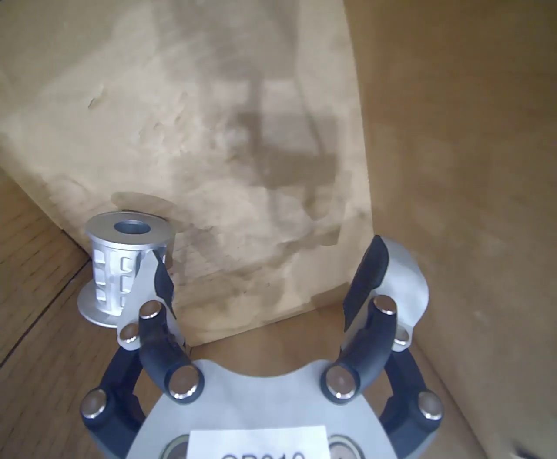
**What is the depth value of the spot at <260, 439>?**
Approx. 55 millimeters

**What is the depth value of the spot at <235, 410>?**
Approx. 59 millimeters

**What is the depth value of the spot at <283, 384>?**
Approx. 62 millimeters

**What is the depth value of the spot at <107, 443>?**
Approx. 63 millimeters

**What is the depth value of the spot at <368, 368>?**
Approx. 65 millimeters

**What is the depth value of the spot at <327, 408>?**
Approx. 59 millimeters

